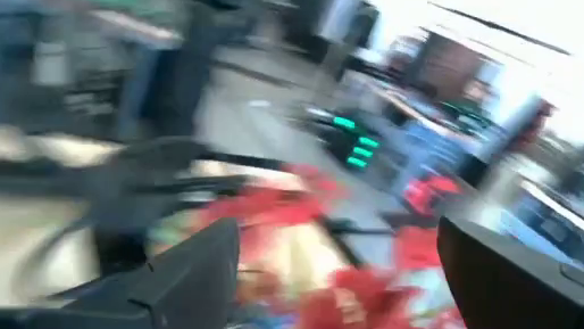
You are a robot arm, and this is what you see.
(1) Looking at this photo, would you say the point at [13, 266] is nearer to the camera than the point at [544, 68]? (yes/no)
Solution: Yes.
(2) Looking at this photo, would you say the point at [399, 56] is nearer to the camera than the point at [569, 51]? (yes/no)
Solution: No.
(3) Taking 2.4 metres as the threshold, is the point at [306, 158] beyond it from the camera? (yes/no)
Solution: Yes.
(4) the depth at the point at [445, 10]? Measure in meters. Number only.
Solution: 3.96
